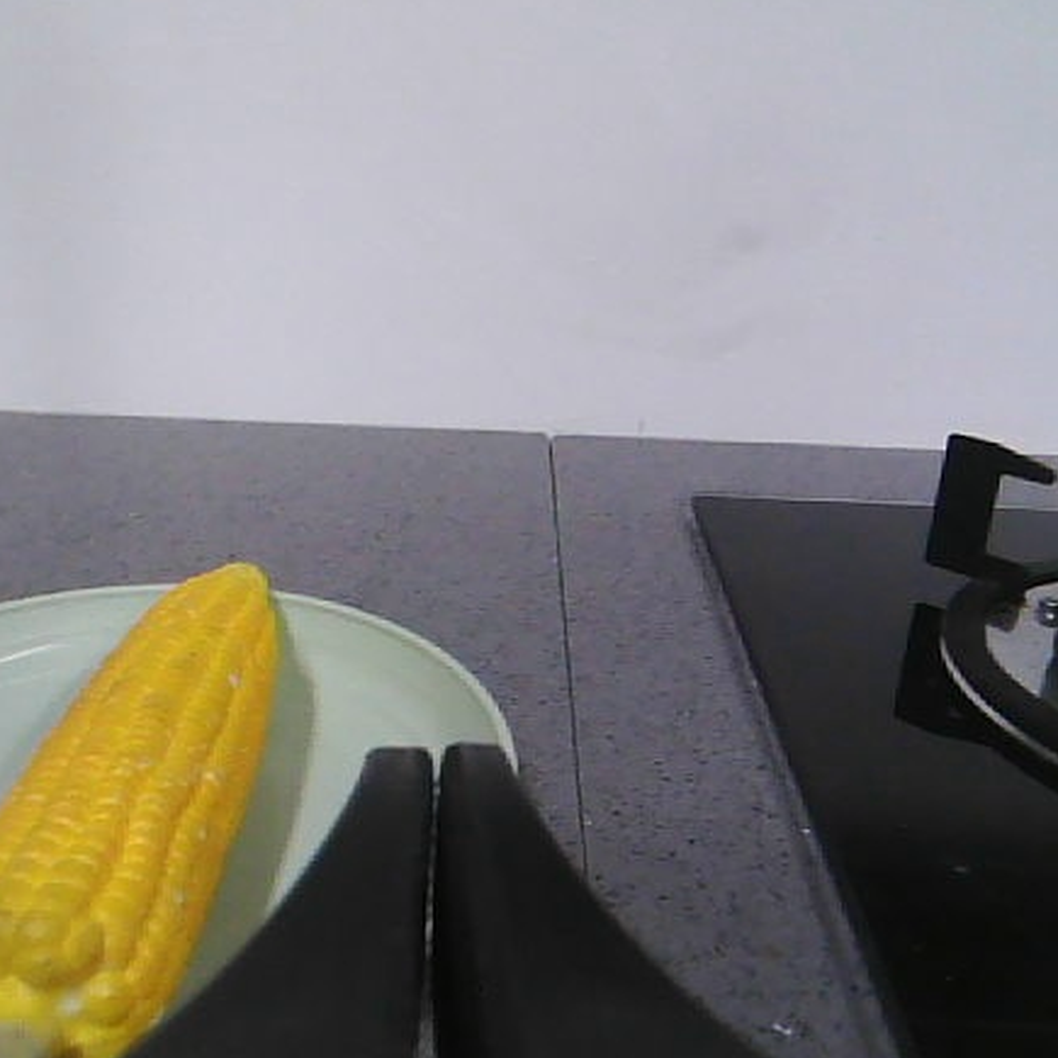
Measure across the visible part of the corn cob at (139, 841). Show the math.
True size ≈ 4.8 cm
Endpoints: (17, 780), (217, 880)
Size in the image = sqrt((217 - 17)^2 + (880 - 780)^2) = 224 px
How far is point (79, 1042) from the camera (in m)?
0.217
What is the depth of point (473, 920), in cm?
8.5
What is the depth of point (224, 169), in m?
0.611
